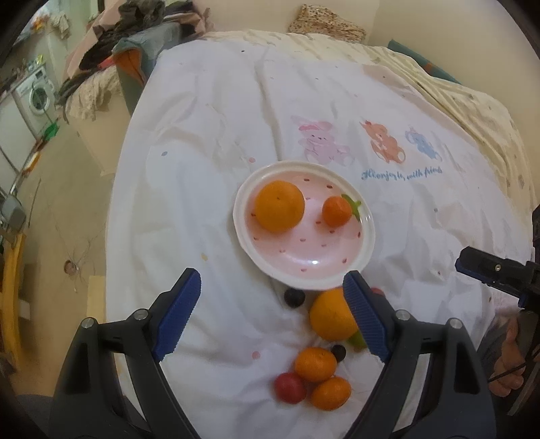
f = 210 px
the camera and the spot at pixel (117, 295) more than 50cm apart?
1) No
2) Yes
1
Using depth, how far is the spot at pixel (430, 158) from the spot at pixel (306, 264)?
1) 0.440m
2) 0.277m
1
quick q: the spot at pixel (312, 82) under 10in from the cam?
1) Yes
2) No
2
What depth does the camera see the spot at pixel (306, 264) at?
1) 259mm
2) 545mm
1
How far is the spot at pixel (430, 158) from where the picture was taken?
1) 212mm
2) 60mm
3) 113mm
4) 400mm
4
